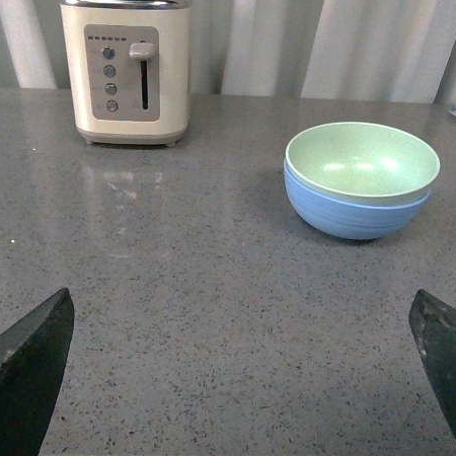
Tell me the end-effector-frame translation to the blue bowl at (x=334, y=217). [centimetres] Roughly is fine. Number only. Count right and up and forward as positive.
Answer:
+11, -11, +23
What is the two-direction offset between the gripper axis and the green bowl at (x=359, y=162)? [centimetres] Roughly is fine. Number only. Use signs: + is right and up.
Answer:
+16, -10
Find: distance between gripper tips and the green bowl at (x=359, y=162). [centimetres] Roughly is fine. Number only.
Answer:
38
